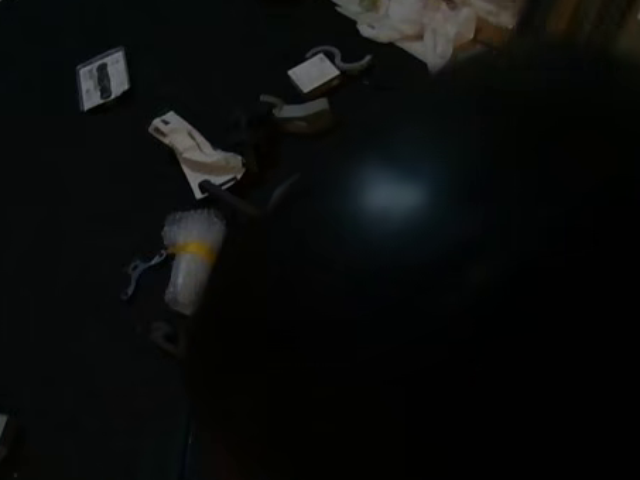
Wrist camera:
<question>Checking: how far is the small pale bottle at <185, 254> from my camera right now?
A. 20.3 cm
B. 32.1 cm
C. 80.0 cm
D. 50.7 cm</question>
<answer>C.</answer>
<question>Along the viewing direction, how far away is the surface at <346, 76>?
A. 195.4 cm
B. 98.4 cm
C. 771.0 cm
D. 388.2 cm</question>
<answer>B.</answer>
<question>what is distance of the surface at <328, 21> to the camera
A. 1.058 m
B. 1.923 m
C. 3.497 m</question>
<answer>A.</answer>
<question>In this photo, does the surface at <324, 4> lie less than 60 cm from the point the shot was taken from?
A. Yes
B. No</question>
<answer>B.</answer>
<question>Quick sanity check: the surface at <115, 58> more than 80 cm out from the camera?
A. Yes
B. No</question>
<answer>A.</answer>
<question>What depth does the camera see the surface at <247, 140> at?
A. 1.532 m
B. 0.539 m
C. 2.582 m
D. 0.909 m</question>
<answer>D.</answer>
